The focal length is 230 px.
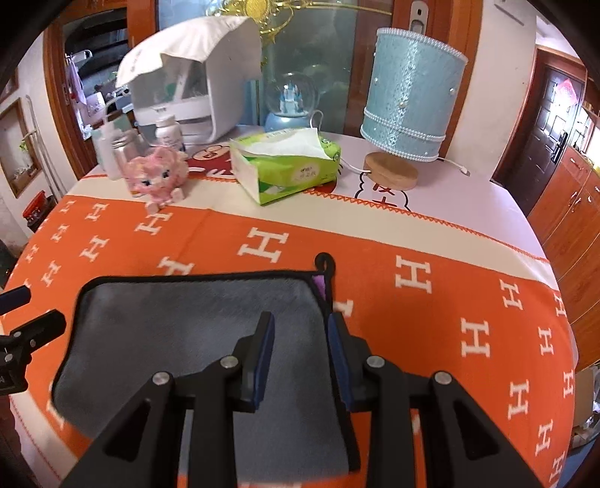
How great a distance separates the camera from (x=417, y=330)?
0.197 meters

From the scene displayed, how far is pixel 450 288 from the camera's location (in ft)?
0.743

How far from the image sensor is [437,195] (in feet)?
1.120

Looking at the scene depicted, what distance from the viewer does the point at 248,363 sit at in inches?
3.04

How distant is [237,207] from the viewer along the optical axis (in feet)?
0.965

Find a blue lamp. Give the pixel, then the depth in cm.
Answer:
[409,101], 22.1 cm

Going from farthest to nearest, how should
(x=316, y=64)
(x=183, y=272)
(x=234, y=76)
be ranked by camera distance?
(x=316, y=64) > (x=234, y=76) > (x=183, y=272)

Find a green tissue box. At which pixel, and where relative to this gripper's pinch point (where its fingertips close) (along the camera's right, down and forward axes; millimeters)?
[285,168], offset (-19, -146, 137)

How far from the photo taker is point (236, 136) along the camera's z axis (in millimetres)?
455

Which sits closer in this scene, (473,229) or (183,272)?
(183,272)

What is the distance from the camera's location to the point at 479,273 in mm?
241

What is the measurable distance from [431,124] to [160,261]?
1.282 feet

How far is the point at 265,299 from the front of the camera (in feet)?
0.658

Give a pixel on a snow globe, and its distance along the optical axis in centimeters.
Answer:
(290, 99), 33.6 centimeters

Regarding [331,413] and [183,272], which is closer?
[331,413]

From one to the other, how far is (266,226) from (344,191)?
0.133 m

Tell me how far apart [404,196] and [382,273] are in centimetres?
16.5

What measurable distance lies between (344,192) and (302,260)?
0.459 ft

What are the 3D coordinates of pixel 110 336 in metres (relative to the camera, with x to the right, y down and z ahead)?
(-0.192, 0.079, 0.163)

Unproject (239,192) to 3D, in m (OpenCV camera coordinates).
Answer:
(-0.088, -0.096, 0.315)
